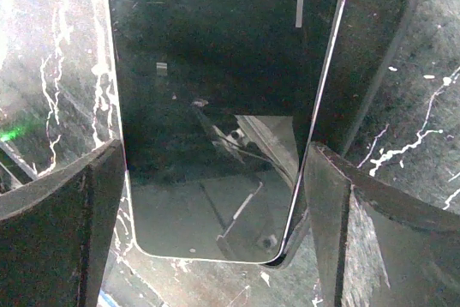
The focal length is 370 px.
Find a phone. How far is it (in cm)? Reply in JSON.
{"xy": [224, 4], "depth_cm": 10.8}
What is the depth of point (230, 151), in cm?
14.1
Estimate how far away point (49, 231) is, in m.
0.084
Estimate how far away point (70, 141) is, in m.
0.256
